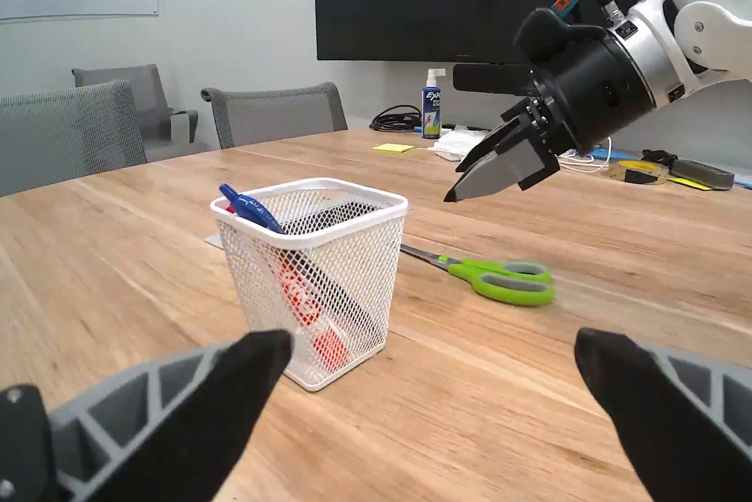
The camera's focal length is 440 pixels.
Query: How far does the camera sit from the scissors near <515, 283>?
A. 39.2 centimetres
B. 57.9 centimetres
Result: A
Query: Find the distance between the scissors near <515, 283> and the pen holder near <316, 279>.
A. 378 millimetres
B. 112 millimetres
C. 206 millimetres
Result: C
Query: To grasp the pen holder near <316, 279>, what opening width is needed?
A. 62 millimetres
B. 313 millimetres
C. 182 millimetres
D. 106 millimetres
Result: D
